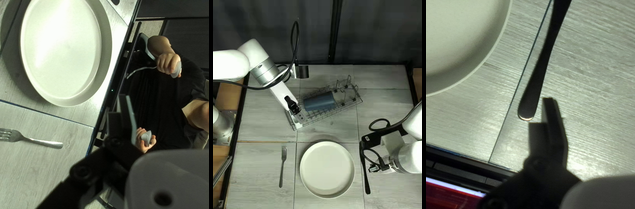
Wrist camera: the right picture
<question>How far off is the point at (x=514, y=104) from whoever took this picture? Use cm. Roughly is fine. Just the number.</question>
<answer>35</answer>
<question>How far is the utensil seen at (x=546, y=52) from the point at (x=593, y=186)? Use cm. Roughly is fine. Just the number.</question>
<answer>25</answer>
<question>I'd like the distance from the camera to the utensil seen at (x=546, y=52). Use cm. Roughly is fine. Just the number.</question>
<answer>32</answer>
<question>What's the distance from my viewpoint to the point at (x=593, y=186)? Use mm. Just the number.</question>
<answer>81</answer>
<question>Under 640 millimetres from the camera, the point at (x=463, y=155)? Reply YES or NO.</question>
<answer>YES</answer>
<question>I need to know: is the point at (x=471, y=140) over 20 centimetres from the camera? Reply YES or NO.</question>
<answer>YES</answer>
